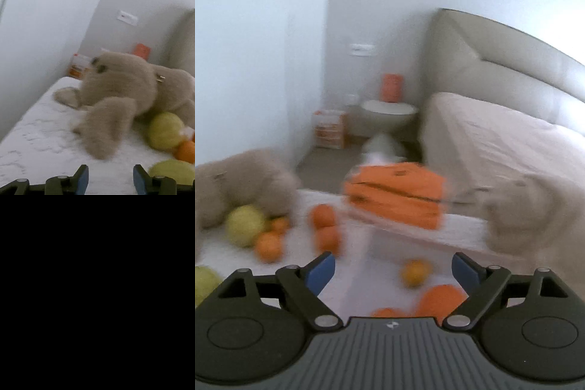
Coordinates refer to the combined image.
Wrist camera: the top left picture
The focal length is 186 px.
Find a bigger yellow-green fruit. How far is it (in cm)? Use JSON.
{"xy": [165, 130], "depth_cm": 26.3}
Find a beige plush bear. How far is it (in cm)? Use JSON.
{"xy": [134, 92], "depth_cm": 24.4}
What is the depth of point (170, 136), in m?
0.26
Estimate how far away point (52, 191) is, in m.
0.08
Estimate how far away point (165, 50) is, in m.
1.49
